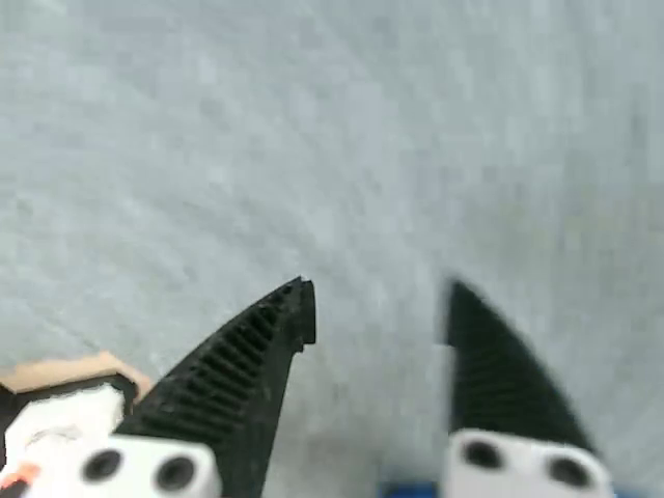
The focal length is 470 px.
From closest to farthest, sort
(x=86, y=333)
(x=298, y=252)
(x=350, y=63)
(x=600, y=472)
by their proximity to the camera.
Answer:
(x=600, y=472) → (x=350, y=63) → (x=298, y=252) → (x=86, y=333)

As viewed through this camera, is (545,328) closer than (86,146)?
No

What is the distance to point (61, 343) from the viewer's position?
226mm

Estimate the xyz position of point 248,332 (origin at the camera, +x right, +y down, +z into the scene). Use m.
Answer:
(-0.019, 0.021, 0.112)

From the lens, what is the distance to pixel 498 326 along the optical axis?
10.8 cm

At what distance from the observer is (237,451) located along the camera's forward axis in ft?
0.27

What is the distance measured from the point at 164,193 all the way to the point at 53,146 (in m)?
0.04

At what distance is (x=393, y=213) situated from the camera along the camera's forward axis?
19.0cm

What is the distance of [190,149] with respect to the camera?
0.598 feet

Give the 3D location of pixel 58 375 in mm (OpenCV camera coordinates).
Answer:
(-134, 67, 237)

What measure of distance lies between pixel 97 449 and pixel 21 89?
0.15 meters

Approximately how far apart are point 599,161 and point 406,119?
7.5cm

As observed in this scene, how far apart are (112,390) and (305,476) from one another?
0.11 m

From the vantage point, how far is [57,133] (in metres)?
0.18

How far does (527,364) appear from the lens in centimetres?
9.5

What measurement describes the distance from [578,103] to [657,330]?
113mm

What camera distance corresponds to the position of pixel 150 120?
0.18 m

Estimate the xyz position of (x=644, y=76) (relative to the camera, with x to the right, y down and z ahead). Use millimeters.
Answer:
(112, -58, 165)

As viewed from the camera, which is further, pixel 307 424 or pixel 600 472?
pixel 307 424

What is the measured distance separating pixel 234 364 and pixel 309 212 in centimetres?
9.8

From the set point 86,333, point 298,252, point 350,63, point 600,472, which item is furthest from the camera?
point 86,333

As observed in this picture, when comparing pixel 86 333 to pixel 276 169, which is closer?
pixel 276 169

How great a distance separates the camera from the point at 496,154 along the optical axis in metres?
0.18
